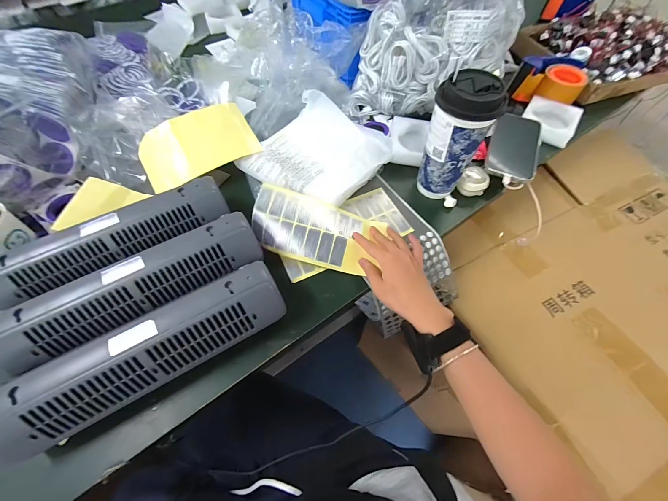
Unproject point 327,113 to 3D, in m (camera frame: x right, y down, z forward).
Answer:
(-0.012, -0.264, 0.557)

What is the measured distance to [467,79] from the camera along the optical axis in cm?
36.6

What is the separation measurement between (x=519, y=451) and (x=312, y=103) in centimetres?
61.1

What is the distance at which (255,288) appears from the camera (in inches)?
13.50

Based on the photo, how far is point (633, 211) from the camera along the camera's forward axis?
60.8 centimetres

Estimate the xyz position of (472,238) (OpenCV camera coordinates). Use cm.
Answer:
(27.2, -2.4, 57.1)

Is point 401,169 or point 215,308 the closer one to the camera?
point 215,308

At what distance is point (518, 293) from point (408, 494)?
1.191ft

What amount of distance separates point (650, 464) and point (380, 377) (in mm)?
696

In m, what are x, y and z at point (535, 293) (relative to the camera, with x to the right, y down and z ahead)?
(0.357, 0.076, 0.513)

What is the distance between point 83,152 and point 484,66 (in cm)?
70.8

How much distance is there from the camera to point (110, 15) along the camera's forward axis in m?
0.988

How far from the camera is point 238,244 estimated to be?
0.393 m

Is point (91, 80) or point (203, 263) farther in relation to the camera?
point (91, 80)

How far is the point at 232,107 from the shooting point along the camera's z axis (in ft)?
1.689

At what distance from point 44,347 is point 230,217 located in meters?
0.253

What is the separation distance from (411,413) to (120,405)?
880mm

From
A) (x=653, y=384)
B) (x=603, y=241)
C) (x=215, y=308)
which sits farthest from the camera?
(x=603, y=241)

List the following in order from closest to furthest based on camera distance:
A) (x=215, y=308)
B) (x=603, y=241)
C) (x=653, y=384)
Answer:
(x=215, y=308), (x=653, y=384), (x=603, y=241)

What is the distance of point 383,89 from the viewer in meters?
0.556

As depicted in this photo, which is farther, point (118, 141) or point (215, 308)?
point (118, 141)

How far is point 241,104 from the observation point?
22.63 inches

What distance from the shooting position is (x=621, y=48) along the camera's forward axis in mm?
653
